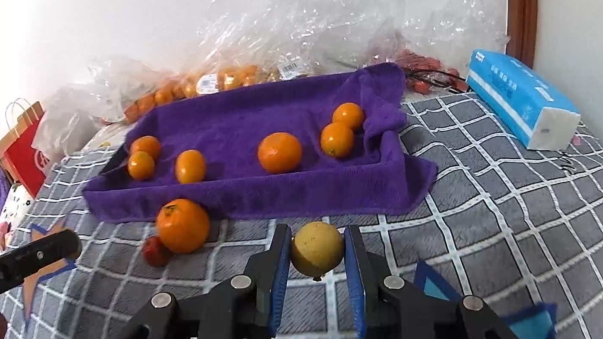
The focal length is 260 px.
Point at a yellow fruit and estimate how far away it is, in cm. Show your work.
Position in the image: (317, 247)
Opposite edges: (294, 265), (339, 232)
Span in the image = √((339 - 294)² + (265 - 232)²) = 56 px
Real span ≈ 2.5 cm
Distance from the camera = focal length × real span / span in the image = 260 × 2.5 / 56 = 11.6 cm
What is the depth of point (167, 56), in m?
0.49
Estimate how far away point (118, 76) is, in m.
0.36
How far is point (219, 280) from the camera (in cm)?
16.2
